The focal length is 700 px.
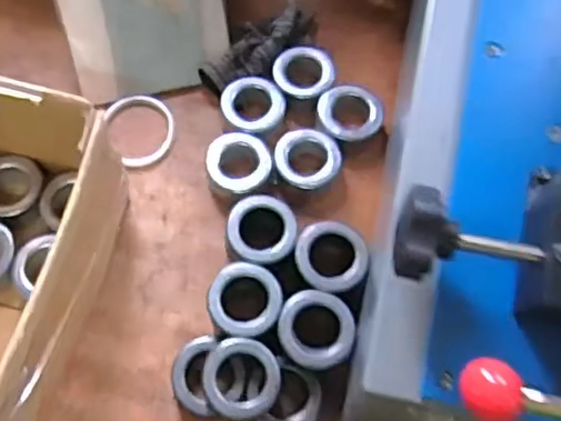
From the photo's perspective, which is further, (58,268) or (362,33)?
(362,33)

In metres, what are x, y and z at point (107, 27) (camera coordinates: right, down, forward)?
(-0.188, -0.199, 0.744)

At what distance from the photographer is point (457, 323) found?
51.4 centimetres

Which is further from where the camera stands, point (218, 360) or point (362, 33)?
point (362, 33)

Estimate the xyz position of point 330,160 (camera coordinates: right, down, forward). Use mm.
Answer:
(52, -53, 737)

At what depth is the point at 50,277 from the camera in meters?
0.538

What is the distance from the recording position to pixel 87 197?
582mm

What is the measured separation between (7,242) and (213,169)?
219mm

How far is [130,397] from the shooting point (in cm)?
66.5

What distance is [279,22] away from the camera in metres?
0.794

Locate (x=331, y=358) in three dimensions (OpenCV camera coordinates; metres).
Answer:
(0.044, 0.127, 0.617)

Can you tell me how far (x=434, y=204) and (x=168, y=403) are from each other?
0.348m

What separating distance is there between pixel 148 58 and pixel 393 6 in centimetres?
31.4

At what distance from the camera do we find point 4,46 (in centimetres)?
80.3

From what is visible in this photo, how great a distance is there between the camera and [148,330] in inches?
27.04

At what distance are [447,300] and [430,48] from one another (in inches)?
8.13

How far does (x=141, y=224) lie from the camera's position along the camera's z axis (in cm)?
73.9

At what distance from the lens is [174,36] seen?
0.766m

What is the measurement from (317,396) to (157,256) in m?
0.206

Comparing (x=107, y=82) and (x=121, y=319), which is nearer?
(x=121, y=319)

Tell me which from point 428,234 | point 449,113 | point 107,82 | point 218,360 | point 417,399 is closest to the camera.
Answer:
point 428,234

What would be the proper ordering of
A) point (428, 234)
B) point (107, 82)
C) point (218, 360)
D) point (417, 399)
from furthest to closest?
point (107, 82) → point (218, 360) → point (417, 399) → point (428, 234)

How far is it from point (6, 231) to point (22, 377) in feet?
0.663
